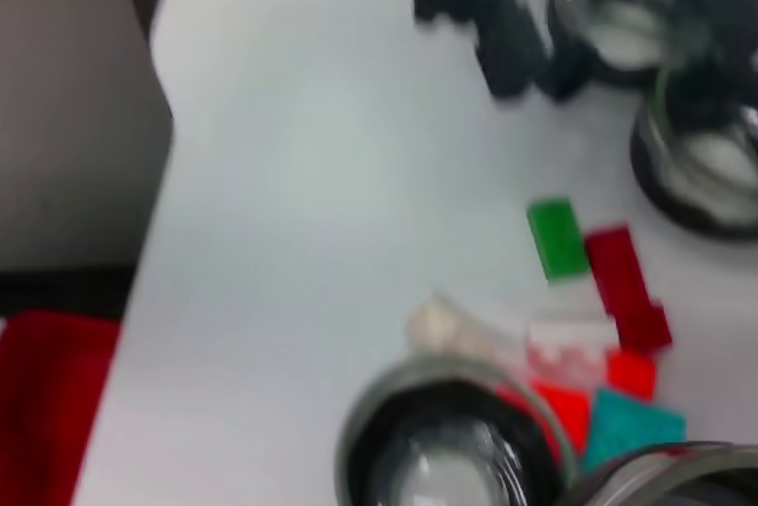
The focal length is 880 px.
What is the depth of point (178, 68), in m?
0.405
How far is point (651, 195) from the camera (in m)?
0.346
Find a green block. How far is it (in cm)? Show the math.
Position in the image: (552, 222)
Opposite edges: (546, 200), (569, 275)
Size in pixels = sqrt((569 - 546)^2 + (275 - 200)^2) = 78 px
True size ≈ 3.1 cm
Distance = focal length * true size / size in pixels = 880 * 3.1 / 78 = 35.0 cm
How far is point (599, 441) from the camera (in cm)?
31.0
